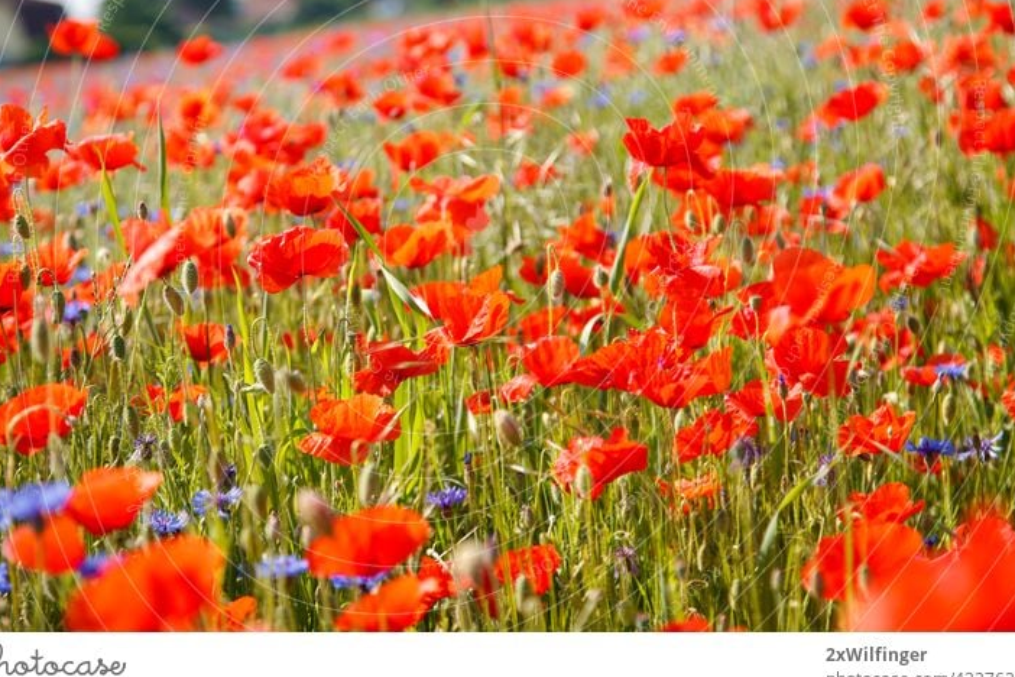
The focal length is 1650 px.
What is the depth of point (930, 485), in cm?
83.5
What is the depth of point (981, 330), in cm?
95.9
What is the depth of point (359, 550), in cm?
65.5
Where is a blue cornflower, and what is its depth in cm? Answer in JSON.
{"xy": [18, 504], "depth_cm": 67.2}
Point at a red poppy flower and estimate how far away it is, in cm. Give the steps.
Location: (152, 589)
Opposite edges: (65, 618), (223, 564)
Size in pixels = sqrt((223 - 65)^2 + (618 - 564)^2) = 167 px
Physical size ≈ 6.5 cm
Distance = focal length * physical size / size in pixels = 1650 * 6.5 / 167 = 64.2 cm
